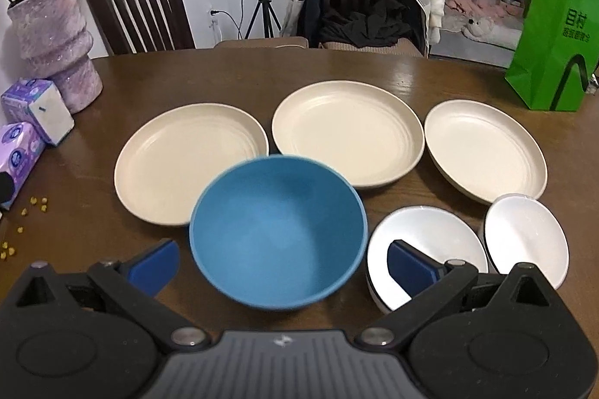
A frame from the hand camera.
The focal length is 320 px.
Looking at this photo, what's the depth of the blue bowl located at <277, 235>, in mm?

It's about 335 millimetres away.

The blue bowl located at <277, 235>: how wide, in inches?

Somewhere near 6.0 inches.

